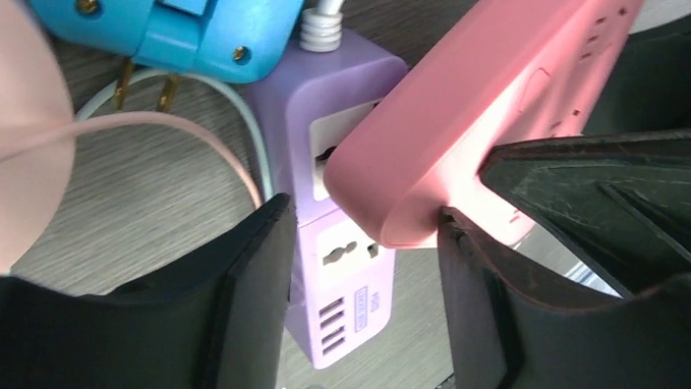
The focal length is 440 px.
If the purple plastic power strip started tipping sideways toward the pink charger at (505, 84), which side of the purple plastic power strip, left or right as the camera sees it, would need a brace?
Right
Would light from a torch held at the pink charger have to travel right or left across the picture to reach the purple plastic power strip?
Left
